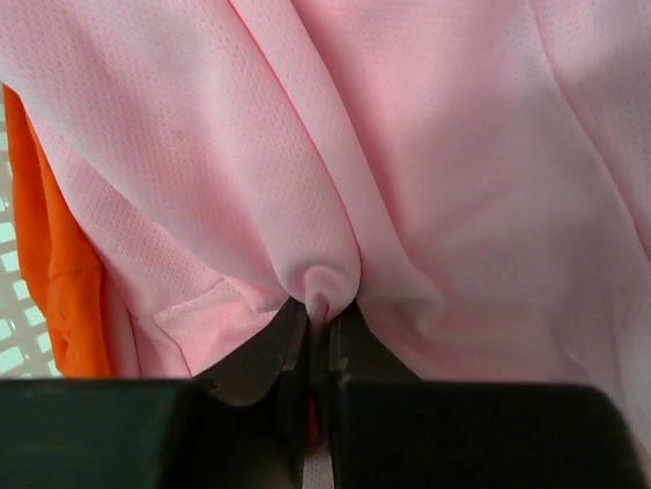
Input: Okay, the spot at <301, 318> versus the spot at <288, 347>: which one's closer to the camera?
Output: The spot at <288, 347>.
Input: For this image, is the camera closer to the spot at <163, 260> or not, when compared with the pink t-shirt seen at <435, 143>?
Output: nope
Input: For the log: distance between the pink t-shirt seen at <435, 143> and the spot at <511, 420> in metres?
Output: About 0.092 m, straight-line.
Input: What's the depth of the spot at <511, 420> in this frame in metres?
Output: I'd say 0.032 m.
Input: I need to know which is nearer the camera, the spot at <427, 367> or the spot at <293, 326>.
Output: Pretty sure it's the spot at <293, 326>.
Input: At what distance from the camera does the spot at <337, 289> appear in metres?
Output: The camera is 0.121 m from the spot at <337, 289>.
